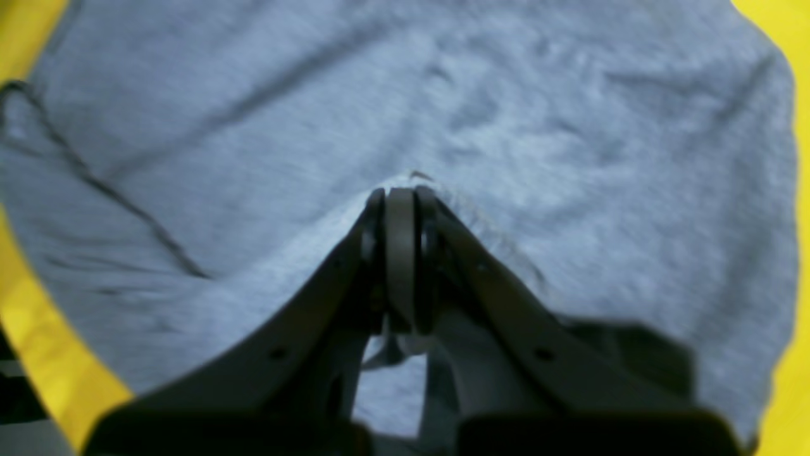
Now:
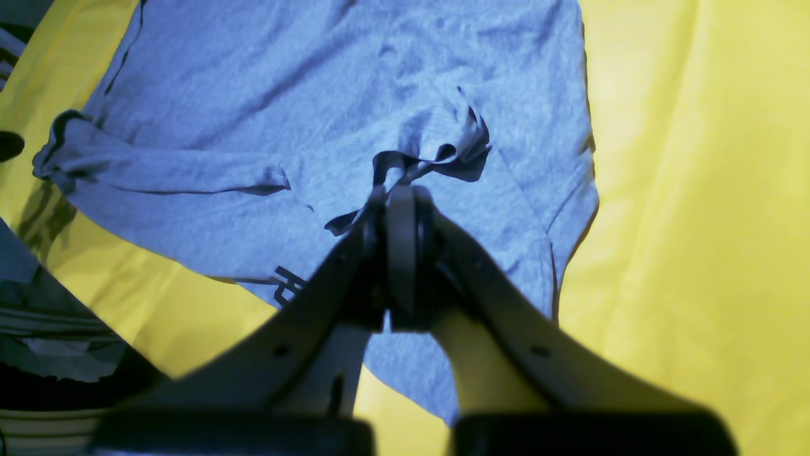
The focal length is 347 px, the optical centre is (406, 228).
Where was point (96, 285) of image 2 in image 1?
[15, 324]
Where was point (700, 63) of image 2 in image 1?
out of view
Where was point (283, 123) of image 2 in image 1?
[263, 155]
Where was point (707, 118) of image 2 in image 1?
out of view
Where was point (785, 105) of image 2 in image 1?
out of view
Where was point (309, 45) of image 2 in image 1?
[314, 26]
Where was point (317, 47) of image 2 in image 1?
[327, 33]
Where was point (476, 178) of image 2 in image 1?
hidden
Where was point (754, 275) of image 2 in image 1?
out of view
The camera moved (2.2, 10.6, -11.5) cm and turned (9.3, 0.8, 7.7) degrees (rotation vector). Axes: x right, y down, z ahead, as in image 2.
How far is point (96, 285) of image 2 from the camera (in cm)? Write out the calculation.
Match in image 1: (15, 324)
Lens distortion: too large to triangulate
Depth by eye ≈ 37.5 cm
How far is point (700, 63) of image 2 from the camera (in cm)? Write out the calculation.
Match in image 1: out of view, so can't triangulate
Depth by eye ≈ 23.4 cm
